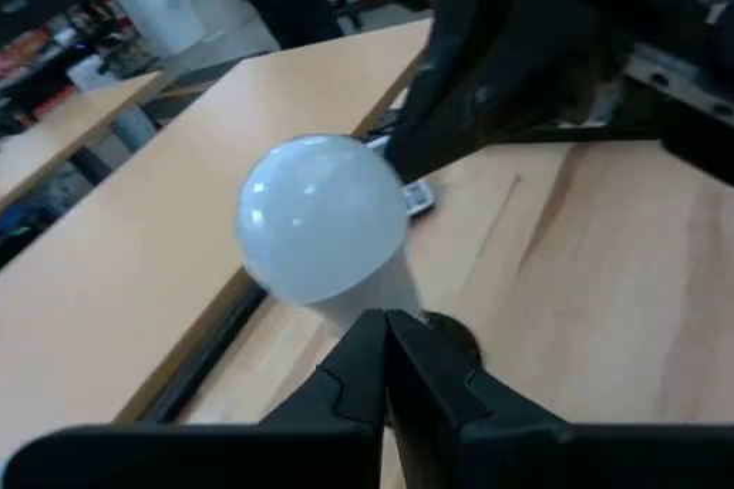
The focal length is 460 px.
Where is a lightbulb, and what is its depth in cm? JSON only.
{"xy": [320, 222], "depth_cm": 13.0}
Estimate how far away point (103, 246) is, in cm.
92.8
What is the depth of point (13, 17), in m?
2.516
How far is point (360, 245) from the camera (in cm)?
13.3
